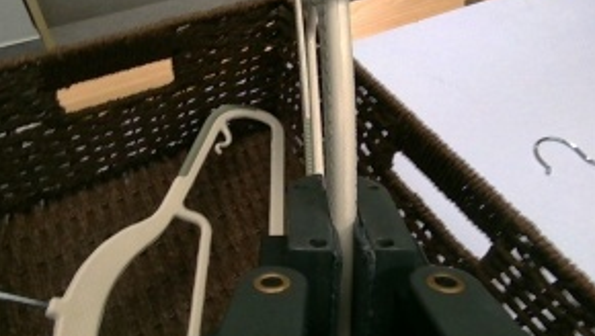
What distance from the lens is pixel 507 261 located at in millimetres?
224

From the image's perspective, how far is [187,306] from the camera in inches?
11.47

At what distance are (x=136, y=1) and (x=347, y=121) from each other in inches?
67.08

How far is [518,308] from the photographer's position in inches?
9.06

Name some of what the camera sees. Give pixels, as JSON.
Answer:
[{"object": "basket", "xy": [154, 253]}]

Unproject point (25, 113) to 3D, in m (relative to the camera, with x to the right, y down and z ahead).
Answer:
(-0.173, -0.035, 0.279)

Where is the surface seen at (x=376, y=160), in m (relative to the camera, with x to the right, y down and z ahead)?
(0.052, -0.005, 0.298)

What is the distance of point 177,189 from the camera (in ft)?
0.922

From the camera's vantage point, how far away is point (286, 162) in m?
0.377

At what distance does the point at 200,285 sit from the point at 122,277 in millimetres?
55

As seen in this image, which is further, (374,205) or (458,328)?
(374,205)

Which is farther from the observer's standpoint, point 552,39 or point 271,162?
point 552,39

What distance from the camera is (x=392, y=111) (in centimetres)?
26.3

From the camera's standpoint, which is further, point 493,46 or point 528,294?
point 493,46

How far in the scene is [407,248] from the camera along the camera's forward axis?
0.262ft

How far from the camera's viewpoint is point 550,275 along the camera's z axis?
0.699 ft

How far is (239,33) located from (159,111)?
0.275 ft

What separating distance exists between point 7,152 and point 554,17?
2.067ft
